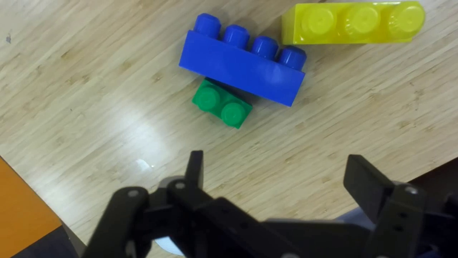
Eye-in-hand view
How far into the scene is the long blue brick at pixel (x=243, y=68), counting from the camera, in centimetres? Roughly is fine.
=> It's roughly 27cm from the lens.
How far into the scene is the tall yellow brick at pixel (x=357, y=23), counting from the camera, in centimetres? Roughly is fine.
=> It's roughly 18cm from the lens.
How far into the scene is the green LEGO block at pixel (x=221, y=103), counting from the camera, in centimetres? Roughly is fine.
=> It's roughly 28cm from the lens.
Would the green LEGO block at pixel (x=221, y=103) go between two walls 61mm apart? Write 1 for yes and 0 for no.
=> 1
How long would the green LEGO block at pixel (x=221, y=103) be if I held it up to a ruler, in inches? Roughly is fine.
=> Around 2in long.
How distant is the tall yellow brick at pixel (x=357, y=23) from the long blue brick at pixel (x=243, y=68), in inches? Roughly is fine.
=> Roughly 4in.
